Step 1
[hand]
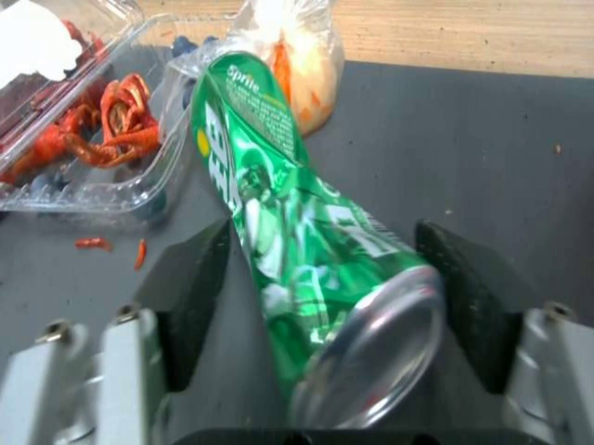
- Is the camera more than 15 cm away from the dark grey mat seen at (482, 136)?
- yes
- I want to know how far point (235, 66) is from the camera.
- 16 cm
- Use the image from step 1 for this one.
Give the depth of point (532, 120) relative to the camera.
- 20 cm
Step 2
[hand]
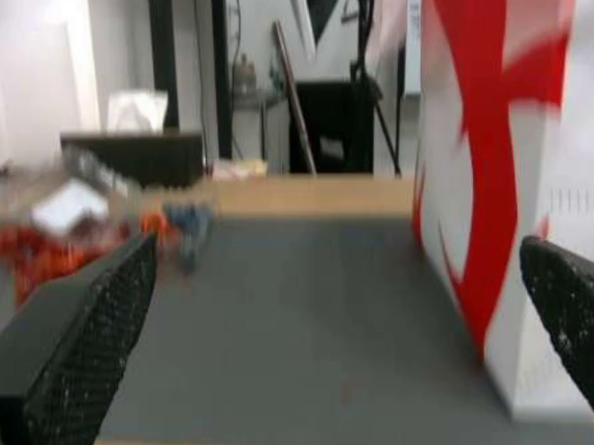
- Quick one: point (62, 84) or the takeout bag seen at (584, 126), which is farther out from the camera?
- point (62, 84)
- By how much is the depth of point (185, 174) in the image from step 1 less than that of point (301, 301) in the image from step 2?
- 19 cm
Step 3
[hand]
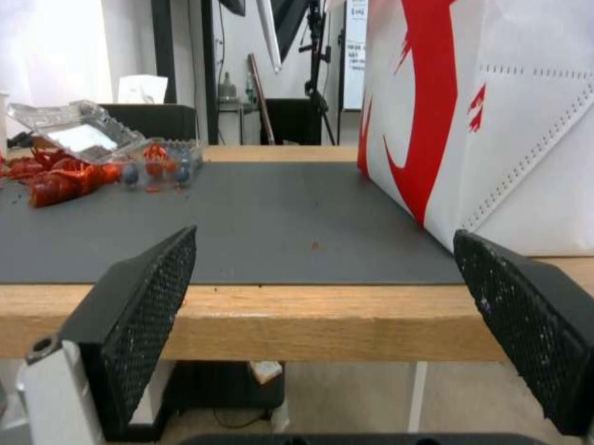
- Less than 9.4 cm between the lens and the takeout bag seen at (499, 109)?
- no
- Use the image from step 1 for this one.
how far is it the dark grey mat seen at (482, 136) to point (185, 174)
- 20 cm
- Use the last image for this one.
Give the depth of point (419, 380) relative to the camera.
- 90 cm
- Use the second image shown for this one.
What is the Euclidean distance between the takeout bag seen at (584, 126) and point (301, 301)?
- 24 cm
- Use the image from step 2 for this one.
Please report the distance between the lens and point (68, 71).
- 82 cm
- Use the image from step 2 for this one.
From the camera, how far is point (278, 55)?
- 271 cm
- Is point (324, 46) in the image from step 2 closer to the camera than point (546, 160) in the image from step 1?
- no
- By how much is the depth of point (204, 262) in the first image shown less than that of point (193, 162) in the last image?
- 32 cm
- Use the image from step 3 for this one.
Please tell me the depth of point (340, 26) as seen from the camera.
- 240 cm
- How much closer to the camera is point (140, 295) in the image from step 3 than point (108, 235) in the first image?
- 9 cm
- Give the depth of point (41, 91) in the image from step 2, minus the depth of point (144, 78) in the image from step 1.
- 57 cm
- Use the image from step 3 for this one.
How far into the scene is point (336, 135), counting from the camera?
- 260 cm
